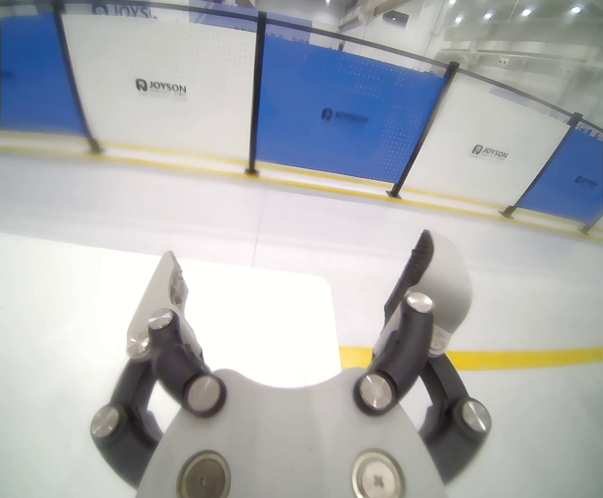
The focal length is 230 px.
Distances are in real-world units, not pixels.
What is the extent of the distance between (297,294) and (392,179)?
7.058 feet

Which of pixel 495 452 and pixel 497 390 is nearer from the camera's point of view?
pixel 495 452

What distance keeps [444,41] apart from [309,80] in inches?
43.34

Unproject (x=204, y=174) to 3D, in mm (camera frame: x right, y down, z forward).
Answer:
(-781, -542, 1918)

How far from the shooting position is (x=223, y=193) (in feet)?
5.847

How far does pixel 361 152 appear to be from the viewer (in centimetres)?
205.9

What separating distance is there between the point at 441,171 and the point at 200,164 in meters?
2.308

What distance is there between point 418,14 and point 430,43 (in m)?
0.219

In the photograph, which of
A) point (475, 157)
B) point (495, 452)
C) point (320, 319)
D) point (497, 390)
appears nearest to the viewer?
point (320, 319)

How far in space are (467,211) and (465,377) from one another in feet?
5.954

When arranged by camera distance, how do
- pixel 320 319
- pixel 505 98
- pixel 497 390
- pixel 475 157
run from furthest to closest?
pixel 475 157
pixel 505 98
pixel 497 390
pixel 320 319

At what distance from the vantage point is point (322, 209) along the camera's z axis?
6.037 ft

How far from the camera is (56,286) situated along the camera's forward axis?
0.375m

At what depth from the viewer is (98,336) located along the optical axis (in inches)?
13.05

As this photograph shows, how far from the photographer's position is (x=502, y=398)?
98.0 centimetres

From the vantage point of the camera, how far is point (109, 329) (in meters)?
0.341

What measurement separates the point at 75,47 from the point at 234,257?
198.6 cm

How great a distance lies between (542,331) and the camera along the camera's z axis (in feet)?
4.236

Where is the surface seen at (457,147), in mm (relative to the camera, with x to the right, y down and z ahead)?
(1500, -845, 2047)

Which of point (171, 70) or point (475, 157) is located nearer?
point (171, 70)

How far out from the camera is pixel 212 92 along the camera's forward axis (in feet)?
5.694

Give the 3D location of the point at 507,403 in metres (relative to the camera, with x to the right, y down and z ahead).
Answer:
(0.994, 0.777, 0.967)

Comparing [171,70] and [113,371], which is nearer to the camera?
[113,371]
